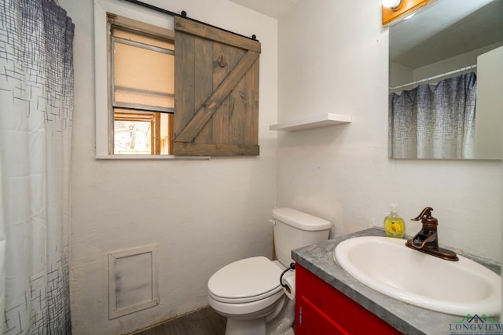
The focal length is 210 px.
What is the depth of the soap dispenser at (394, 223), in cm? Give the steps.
Edge pixels: (394, 204), (394, 237)
Real span ≈ 15.6 cm
Span in the image = 237 - 204 = 33 px
Distance from the camera = focal length · real span / span in the image = 210 · 15.6 / 33 = 99.3 cm
